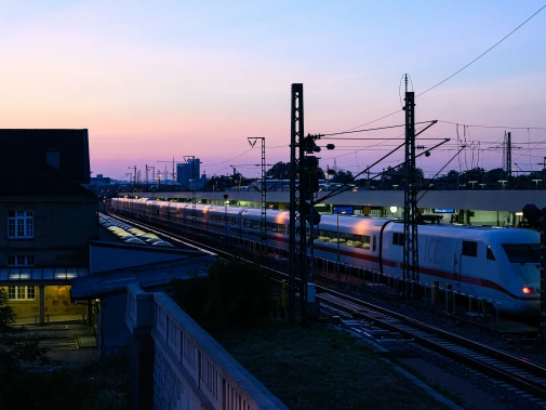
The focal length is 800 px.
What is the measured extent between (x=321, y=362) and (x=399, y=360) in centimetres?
264

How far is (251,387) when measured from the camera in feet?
25.5

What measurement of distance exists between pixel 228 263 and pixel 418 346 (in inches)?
229

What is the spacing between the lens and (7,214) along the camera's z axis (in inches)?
1473

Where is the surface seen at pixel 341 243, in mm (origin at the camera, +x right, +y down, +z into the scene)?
(3601, 2070, 42570)

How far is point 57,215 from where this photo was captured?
124 ft

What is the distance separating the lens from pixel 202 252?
35631 millimetres

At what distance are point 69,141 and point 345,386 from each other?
4041 centimetres

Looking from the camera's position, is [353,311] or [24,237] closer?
[353,311]

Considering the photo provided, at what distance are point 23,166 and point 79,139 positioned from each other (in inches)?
559

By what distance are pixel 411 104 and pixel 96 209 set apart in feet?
54.5

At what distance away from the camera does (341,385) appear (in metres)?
15.6

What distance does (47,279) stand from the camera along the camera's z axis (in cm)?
3434

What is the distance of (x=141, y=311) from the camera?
15.7 metres

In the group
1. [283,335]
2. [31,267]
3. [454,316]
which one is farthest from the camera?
[31,267]

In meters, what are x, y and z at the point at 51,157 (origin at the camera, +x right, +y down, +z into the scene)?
(-14.01, -3.01, 49.75)

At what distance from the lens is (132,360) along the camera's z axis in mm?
16839

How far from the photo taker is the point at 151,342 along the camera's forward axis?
15.7 meters

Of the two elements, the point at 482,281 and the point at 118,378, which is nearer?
the point at 118,378

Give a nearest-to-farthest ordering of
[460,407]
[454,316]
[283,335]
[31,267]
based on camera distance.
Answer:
[460,407], [283,335], [454,316], [31,267]

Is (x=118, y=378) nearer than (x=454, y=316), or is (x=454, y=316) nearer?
(x=118, y=378)

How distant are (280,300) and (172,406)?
17.2m

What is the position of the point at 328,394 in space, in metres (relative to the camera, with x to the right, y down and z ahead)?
(1.02, 3.52, 14.86)
